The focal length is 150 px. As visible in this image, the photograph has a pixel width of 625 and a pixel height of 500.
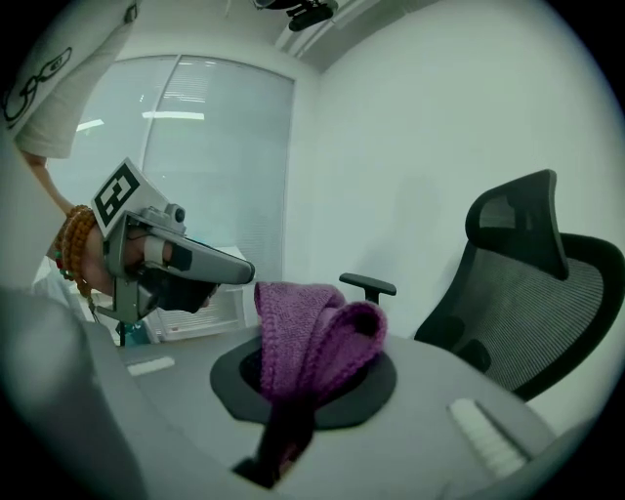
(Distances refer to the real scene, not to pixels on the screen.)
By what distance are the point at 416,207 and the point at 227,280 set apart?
81.7cm

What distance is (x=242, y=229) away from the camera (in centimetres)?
114.9

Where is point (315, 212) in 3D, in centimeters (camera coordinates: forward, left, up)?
(128.1, -3.3, 31.7)

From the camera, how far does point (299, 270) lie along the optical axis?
1414 mm

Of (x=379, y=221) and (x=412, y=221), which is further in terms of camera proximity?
(x=379, y=221)

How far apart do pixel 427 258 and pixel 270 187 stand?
1.21m

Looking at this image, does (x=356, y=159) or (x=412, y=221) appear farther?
(x=356, y=159)

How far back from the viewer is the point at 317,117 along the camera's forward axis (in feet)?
3.94

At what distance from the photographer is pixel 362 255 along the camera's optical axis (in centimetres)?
92.1

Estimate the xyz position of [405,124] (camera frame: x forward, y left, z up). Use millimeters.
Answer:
(611, -531, 704)

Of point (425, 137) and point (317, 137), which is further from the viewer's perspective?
point (317, 137)

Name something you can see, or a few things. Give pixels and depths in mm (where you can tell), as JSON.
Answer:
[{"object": "cloth", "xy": [312, 333]}, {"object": "armrest", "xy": [368, 285], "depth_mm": 571}]

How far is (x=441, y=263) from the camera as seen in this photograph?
0.54 m

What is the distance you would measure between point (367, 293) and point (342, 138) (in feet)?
3.70

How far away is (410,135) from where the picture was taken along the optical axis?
604 millimetres

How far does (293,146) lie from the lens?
3.850ft

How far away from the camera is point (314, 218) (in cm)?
129.8

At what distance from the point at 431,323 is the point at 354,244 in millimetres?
656
